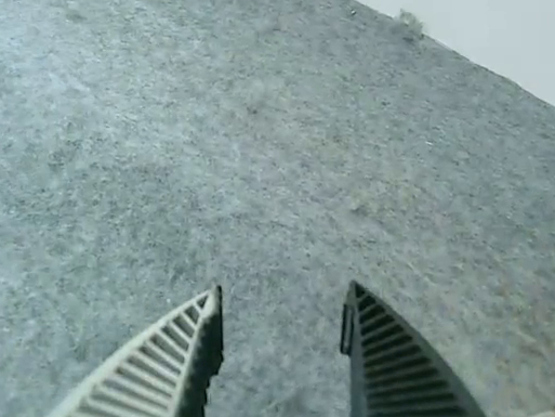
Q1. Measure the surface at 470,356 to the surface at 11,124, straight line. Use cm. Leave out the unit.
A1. 24.7

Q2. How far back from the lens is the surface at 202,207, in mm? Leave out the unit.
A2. 239

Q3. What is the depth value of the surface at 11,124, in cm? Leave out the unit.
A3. 24.7

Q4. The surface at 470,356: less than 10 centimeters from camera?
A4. no

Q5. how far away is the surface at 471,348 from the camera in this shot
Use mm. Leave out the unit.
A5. 220

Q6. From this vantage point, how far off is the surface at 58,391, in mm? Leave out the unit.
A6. 175

